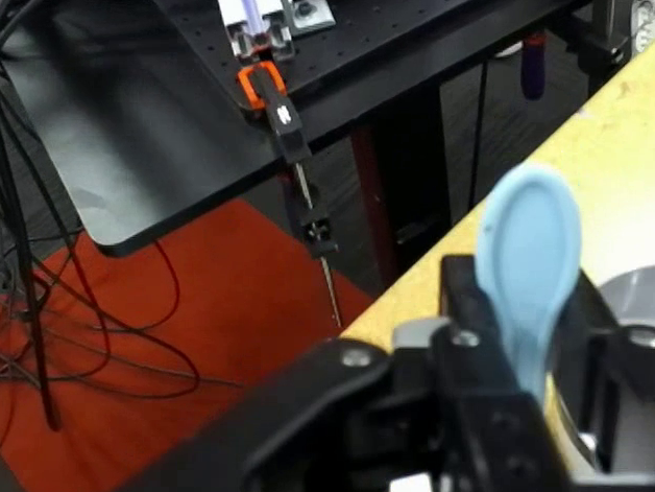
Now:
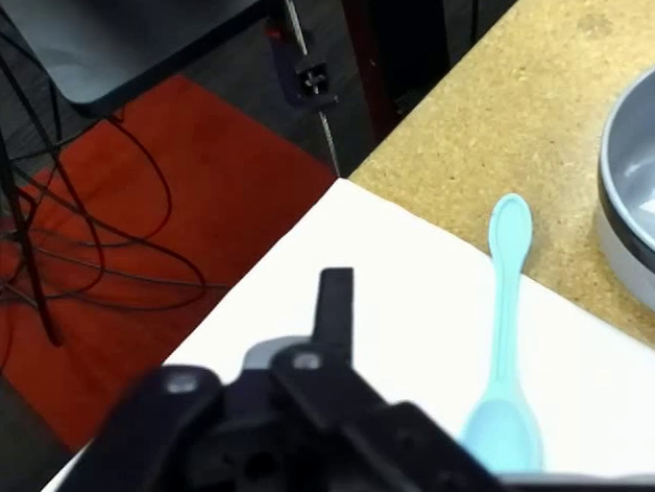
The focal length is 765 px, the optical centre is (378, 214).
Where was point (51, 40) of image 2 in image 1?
[84, 182]
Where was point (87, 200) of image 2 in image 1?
[96, 286]
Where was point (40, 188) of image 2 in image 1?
[52, 276]
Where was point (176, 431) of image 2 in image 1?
on the gripper
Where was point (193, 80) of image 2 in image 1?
hidden
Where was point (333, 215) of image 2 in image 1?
hidden
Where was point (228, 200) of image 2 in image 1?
[234, 294]
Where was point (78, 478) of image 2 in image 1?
on the gripper
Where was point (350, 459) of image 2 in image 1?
on the gripper
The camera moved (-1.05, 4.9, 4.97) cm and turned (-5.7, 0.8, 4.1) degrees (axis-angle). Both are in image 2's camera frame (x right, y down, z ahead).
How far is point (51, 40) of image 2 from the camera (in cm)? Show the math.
Match in image 1: (84, 182)
Lens distortion: small
With the camera's turn undone = (84, 182) rotated by (5.7, -0.8, -4.1) degrees = (65, 127)
Parallax in y = 127 − 40 = 87 px
Pixels from centre = 127 − 214 = -87 px
Depth = (focal length × move down − pixels from centre × move ahead) ÷ parallax = (765 × 4.9 − (-87) × 4.97) ÷ 87 = (3748.5 − (-432.39)) ÷ 87 = 4180.89 ÷ 87 = 48.1 cm
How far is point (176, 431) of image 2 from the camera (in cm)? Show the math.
Match in image 1: it moves with the camera, so can't triangulate
Depth ≈ 10.2 cm
